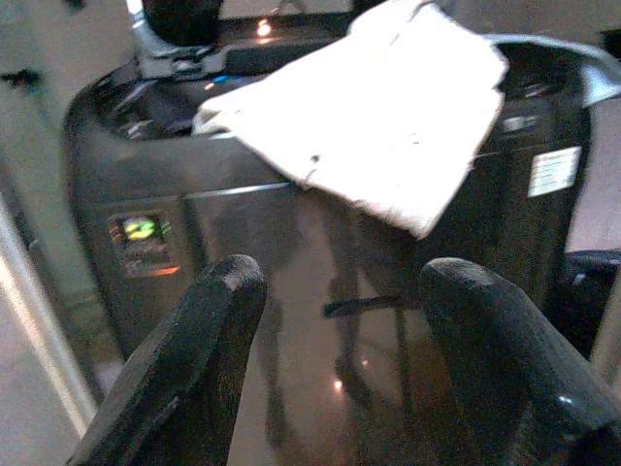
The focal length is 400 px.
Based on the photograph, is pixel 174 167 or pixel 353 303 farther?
pixel 353 303

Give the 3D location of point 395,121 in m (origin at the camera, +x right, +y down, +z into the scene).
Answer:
(0.066, -0.089, 0.317)

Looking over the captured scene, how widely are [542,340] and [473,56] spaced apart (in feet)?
1.133

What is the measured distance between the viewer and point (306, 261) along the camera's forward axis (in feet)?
1.187

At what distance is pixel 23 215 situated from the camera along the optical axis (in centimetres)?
29.7

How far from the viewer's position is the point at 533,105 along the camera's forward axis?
389 millimetres

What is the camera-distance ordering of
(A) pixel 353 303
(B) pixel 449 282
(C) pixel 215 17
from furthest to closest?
(C) pixel 215 17
(A) pixel 353 303
(B) pixel 449 282

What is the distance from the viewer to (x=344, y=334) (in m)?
0.414

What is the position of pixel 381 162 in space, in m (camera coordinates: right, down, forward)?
(0.054, -0.055, 0.312)

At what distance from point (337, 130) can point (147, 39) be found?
1.392ft

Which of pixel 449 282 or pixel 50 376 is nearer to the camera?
pixel 449 282

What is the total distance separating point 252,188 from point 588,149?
0.363 metres

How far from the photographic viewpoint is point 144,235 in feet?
1.074

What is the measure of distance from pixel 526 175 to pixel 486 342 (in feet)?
1.247

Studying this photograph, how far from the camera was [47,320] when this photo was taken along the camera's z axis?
0.317 m

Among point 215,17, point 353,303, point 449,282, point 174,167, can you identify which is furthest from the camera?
point 215,17

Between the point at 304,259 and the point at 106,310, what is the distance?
185mm

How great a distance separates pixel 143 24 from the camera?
565mm

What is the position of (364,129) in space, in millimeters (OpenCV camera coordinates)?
(41, -81, 312)

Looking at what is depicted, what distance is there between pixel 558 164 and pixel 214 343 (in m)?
0.448

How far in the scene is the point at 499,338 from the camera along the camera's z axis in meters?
0.067

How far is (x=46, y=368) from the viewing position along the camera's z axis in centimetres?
31.6

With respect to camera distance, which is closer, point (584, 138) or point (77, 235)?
point (77, 235)
